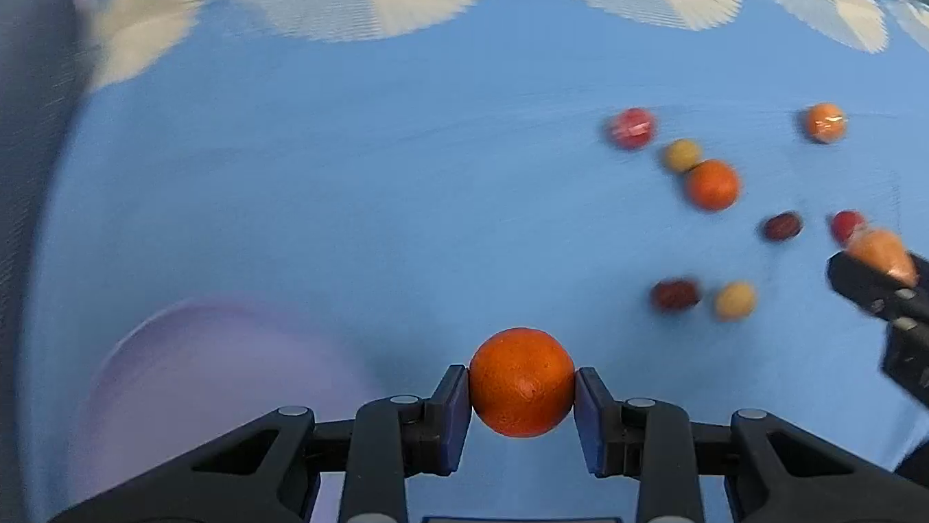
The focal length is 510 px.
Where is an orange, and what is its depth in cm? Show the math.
Location: (523, 373)
Edges: (522, 328), (522, 437)
Apparent span = 437 - 328 = 109 px
Actual span ≈ 3.3 cm
Depth = focal length · actual span / apparent span = 510 · 3.3 / 109 = 15.4 cm
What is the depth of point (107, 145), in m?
0.309
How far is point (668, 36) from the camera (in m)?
0.452
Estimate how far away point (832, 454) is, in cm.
7.4
